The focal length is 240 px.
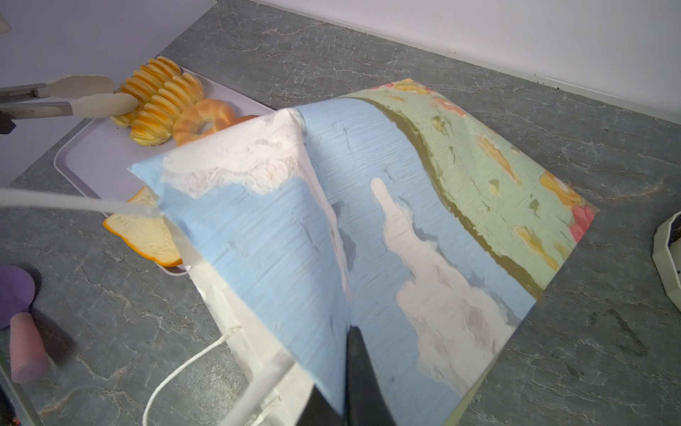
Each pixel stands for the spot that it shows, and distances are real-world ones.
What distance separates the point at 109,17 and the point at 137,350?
1.936 ft

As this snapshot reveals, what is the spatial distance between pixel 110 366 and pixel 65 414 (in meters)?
0.056

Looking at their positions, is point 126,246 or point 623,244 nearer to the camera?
point 623,244

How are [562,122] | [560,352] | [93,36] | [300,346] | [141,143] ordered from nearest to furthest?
[300,346] → [560,352] → [562,122] → [141,143] → [93,36]

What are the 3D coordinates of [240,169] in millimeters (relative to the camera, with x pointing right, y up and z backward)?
(-43, 13, -98)

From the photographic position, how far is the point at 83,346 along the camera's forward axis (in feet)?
0.982

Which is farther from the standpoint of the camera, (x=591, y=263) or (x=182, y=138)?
(x=182, y=138)

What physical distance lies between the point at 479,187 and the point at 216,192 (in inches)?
6.60

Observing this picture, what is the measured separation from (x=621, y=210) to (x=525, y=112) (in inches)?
6.49

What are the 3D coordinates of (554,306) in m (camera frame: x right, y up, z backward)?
(0.226, -0.103, -0.257)

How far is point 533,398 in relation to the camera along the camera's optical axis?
0.229m

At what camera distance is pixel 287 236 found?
86 mm

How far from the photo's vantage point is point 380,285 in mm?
121

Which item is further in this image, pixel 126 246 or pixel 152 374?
pixel 126 246

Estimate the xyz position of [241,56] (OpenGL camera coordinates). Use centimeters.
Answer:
(-21.3, 28.5, -49.4)

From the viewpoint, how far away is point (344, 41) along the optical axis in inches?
18.62

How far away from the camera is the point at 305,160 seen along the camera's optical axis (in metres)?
0.108

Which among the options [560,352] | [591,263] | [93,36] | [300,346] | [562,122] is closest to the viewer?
[300,346]

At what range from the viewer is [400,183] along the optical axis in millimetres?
149

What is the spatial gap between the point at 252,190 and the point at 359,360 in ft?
0.220

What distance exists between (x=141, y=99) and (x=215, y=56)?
0.171 meters

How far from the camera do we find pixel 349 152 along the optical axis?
0.469ft

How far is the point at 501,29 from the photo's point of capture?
1.241 ft
